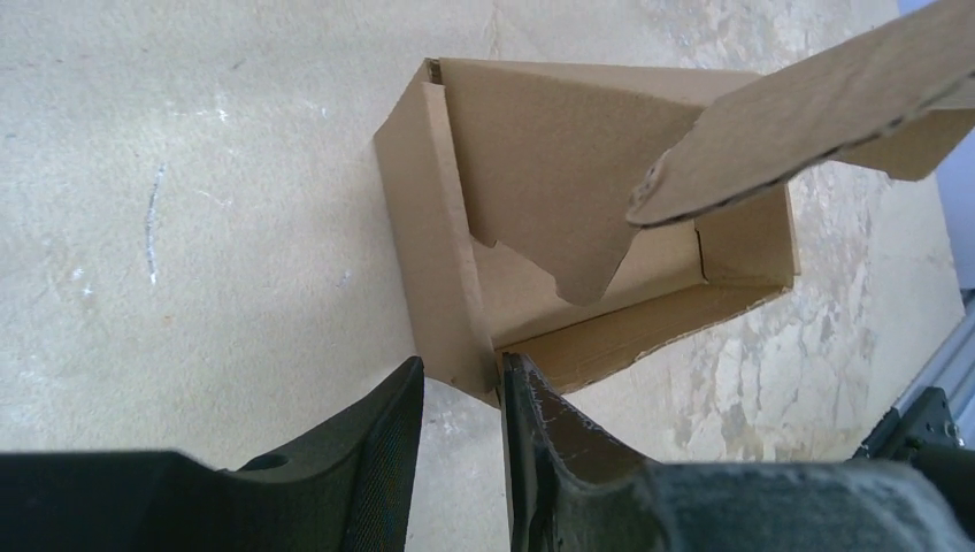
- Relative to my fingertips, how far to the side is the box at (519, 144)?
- 14 millimetres right
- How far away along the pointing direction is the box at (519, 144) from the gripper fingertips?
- 30 millimetres
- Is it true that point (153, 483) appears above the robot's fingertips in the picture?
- no
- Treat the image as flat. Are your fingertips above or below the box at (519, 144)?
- below
